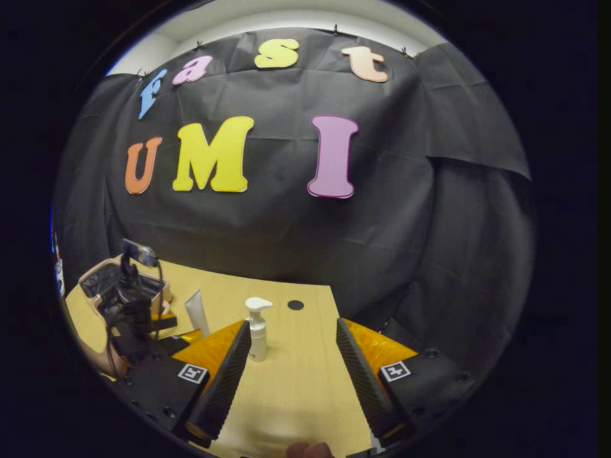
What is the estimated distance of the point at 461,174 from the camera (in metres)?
0.591

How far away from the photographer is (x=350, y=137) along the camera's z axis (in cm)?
66.0

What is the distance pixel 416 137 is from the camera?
0.673 metres

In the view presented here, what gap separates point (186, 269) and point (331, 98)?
0.976 metres

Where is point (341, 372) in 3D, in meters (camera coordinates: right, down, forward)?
(0.093, 0.373, 0.371)

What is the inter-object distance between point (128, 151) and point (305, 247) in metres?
1.001

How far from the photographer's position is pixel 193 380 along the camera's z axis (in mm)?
53

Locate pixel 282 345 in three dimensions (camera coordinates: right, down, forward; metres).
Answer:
(-0.055, 0.336, 0.457)

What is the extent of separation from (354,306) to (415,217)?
1.597 ft

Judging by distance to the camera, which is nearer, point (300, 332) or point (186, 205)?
point (300, 332)

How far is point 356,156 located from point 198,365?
0.748 meters

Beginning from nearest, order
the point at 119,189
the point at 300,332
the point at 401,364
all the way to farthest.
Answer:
1. the point at 401,364
2. the point at 300,332
3. the point at 119,189

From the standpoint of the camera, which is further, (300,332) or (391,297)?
(391,297)

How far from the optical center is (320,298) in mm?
702

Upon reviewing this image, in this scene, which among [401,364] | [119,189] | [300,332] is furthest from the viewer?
[119,189]

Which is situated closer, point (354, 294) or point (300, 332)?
point (300, 332)

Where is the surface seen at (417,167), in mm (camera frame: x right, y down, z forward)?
(437, -280, 701)

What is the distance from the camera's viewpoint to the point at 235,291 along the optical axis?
686 mm

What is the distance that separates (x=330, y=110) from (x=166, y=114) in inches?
27.71

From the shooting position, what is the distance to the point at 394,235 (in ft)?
2.436

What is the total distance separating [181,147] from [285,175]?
455mm

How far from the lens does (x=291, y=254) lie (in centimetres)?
77.0

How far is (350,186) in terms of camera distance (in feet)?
2.291
